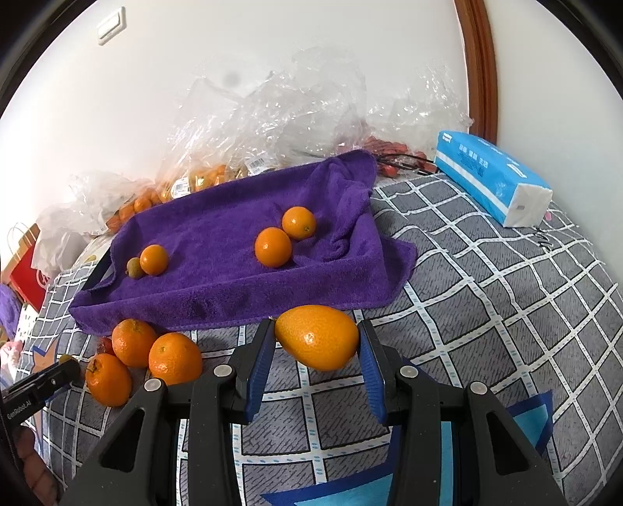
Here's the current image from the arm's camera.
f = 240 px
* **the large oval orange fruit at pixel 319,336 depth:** 100mm
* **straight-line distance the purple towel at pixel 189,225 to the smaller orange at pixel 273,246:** 185mm
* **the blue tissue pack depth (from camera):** 178mm
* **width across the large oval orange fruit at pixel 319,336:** 40mm
